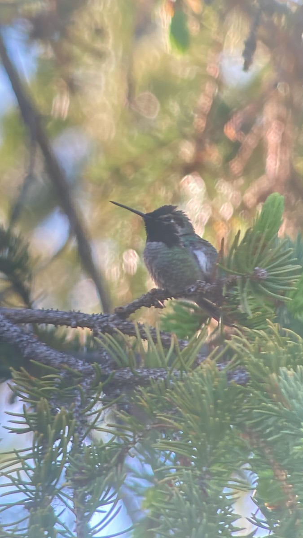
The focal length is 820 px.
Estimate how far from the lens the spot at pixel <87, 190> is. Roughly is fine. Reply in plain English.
It's about 19 inches away.

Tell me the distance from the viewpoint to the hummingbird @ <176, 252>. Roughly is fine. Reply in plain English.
Depth: 16 inches.

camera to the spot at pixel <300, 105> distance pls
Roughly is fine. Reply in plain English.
The spot at pixel <300, 105> sits about 18 inches away.

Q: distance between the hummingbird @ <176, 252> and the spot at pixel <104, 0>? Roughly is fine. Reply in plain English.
They're about 7 inches apart.

